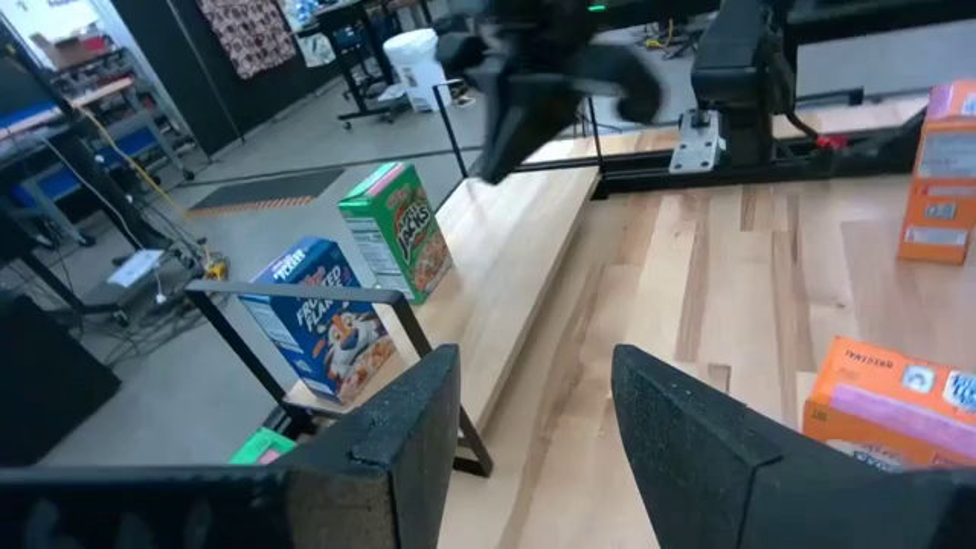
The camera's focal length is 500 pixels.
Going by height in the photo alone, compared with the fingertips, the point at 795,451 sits lower.
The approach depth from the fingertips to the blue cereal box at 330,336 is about 25.0 cm.
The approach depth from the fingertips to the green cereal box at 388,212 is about 34.1 cm.
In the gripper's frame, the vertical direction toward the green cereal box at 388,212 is down.
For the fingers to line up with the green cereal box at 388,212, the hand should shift 10.5 cm to the left.
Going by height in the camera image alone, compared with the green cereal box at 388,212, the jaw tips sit lower.
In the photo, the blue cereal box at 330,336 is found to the left of the gripper.
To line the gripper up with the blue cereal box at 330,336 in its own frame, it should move 13.8 cm to the left and 11.8 cm down.
